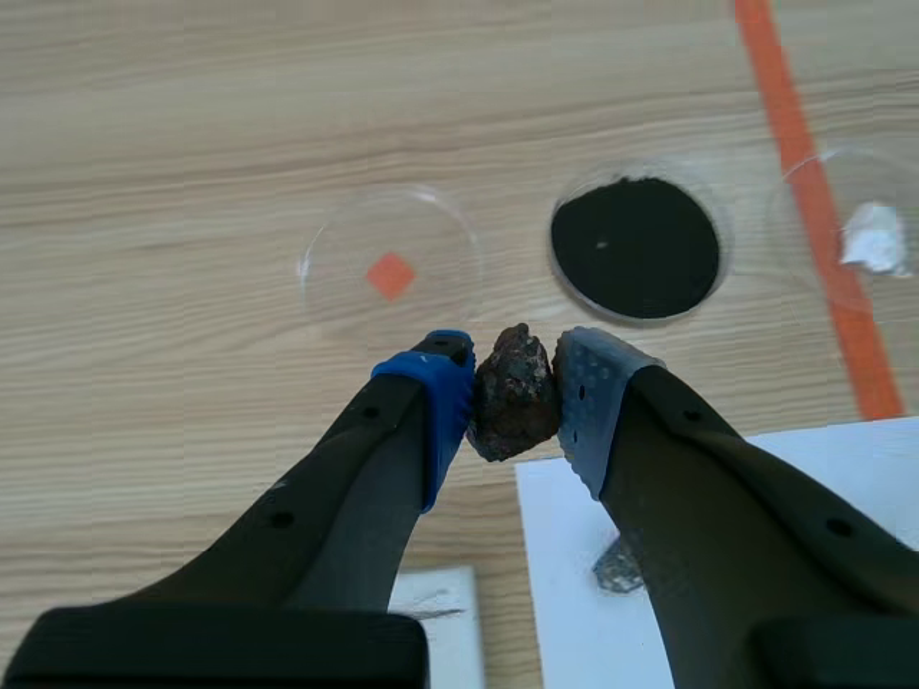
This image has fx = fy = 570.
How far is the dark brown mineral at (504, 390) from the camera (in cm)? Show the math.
Real span ≈ 2.4 cm
Endpoints: (493, 352), (523, 449)
Span in pixels = √((523 - 493)² + (449 - 352)²) = 102 px
Distance = focal length × real span / span in pixels = 570 × 2.4 / 102 = 13.4 cm
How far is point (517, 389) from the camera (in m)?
0.127
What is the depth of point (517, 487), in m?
0.253
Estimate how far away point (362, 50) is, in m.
0.329
